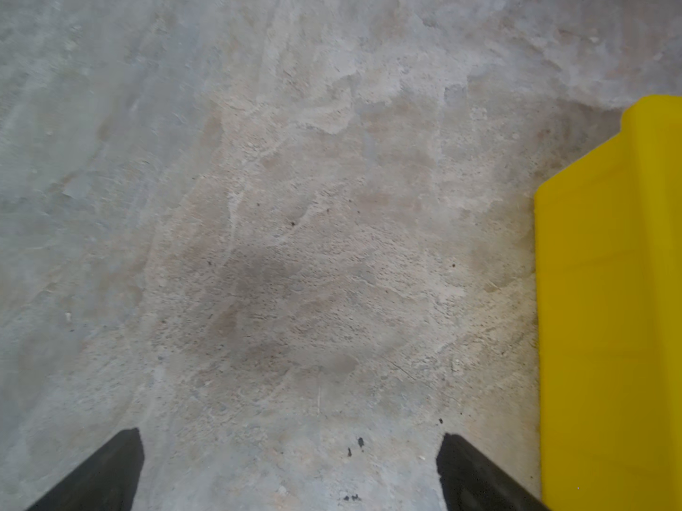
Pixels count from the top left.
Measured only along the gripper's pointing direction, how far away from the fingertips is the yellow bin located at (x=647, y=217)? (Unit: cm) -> 7.3
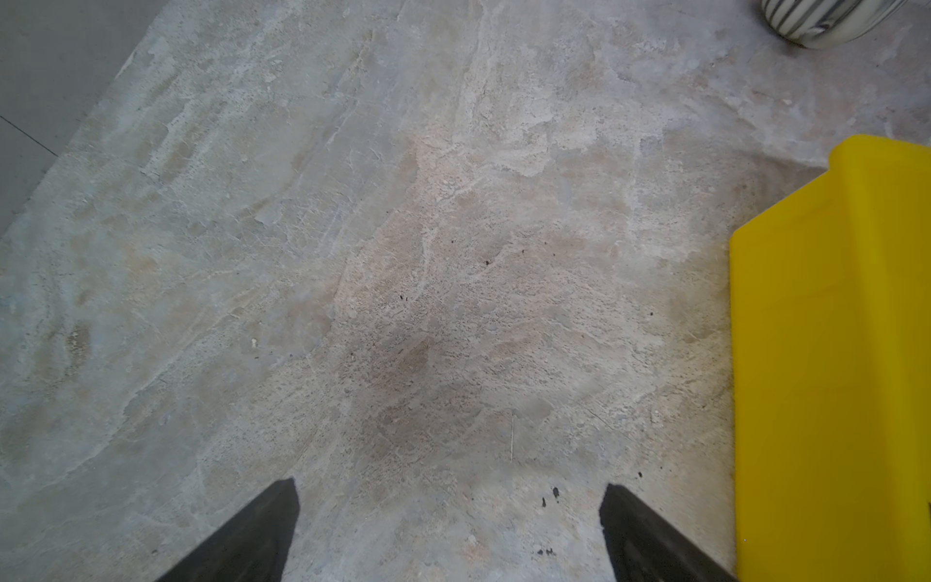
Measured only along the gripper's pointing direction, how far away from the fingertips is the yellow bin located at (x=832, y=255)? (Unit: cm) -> 8.1
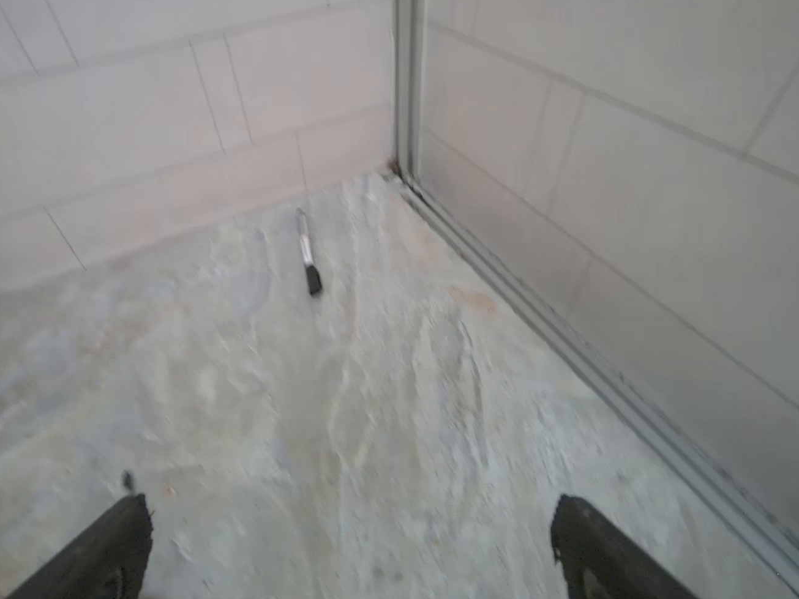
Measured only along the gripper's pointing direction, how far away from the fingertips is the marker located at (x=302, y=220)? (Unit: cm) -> 39.0
